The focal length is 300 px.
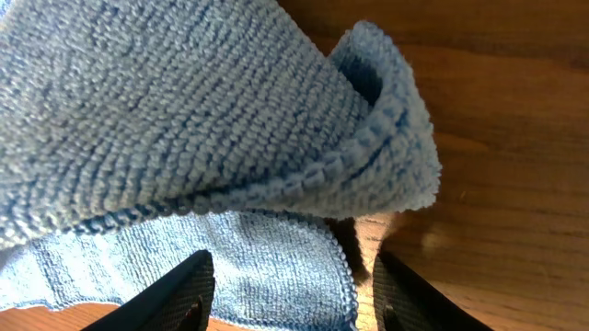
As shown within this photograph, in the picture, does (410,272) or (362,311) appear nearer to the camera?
(410,272)

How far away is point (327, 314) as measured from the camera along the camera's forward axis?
0.324 feet

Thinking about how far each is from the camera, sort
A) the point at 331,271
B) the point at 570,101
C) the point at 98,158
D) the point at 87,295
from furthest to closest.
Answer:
1. the point at 87,295
2. the point at 331,271
3. the point at 570,101
4. the point at 98,158

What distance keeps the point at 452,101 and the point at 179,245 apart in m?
0.108

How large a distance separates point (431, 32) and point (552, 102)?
3.2cm

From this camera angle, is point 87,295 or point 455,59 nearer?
point 455,59

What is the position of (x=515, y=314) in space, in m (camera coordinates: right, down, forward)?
(0.065, 0.044, 0.085)

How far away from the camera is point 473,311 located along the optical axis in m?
0.089

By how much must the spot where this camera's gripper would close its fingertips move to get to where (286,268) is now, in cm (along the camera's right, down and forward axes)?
(-0.2, 0.1, 0.8)

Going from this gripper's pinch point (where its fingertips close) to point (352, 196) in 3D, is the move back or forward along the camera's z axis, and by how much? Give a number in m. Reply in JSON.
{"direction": "back", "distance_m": 0.049}

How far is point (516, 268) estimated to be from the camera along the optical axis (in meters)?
0.081

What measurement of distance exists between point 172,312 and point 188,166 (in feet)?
0.167

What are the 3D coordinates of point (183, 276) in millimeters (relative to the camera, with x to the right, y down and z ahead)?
(-30, 31, 81)

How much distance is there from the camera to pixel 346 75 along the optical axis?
0.060 m

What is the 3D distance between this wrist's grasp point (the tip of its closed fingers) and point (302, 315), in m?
0.021

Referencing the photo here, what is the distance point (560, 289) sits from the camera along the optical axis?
7.9 centimetres

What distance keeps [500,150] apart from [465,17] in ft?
0.110

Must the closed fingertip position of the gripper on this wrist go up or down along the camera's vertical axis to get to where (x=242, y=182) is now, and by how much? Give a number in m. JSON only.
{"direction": "up", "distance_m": 0.032}

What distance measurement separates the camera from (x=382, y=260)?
90mm

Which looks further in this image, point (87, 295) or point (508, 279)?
point (87, 295)

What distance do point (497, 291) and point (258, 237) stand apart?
7.4cm

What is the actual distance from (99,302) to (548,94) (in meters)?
0.205

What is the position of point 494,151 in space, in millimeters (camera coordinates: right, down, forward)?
(52, -3, 75)

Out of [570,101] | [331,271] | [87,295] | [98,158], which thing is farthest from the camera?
[87,295]

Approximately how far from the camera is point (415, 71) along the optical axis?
7.6cm

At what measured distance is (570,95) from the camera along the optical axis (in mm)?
67

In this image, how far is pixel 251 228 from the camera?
4.02 inches
